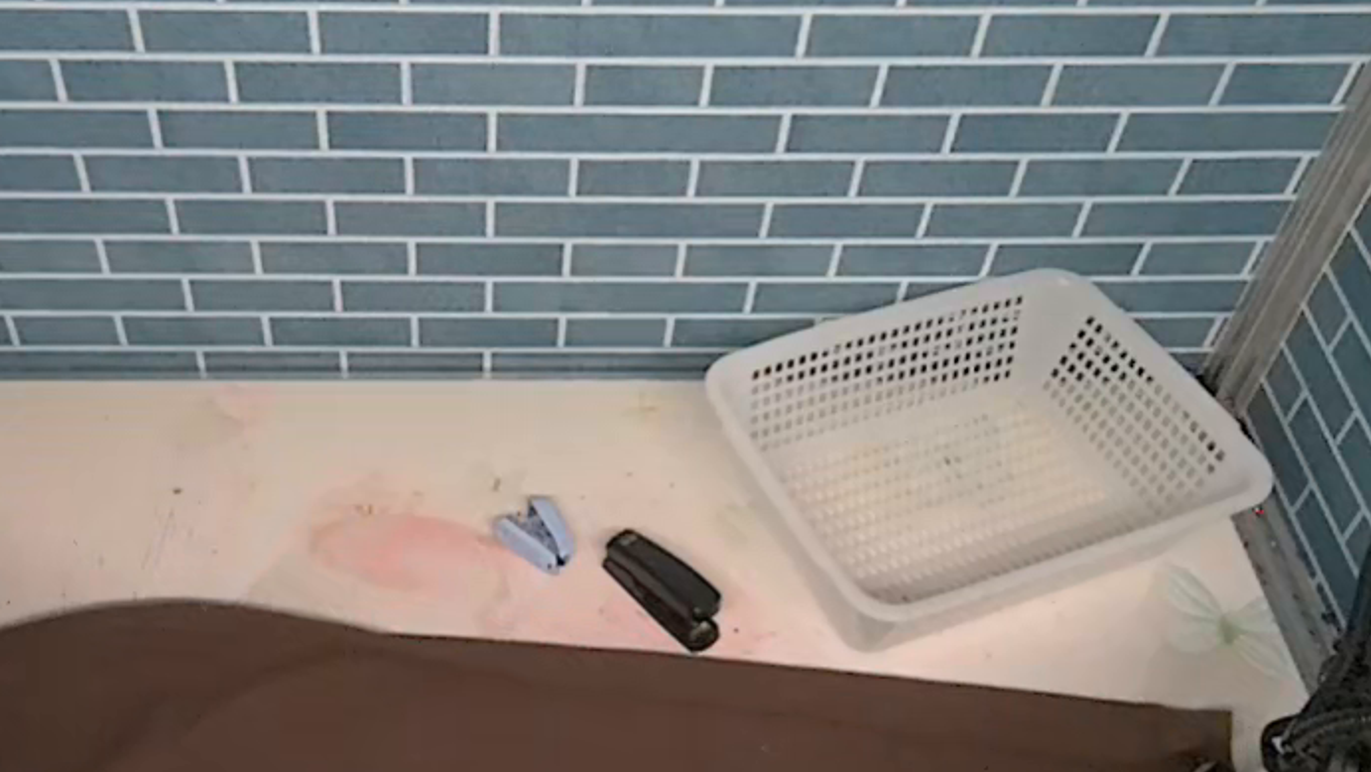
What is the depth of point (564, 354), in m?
1.259
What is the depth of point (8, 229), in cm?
115.2
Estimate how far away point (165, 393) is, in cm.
123.6
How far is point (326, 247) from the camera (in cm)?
116.4
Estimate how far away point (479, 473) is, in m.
1.171
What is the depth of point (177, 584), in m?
1.115
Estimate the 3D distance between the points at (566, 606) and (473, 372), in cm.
26.8
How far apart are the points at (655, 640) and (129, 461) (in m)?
0.440
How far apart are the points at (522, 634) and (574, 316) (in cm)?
29.8
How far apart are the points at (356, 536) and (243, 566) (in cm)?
8.9
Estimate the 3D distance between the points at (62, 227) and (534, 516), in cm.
44.3
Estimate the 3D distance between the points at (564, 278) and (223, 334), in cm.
29.4
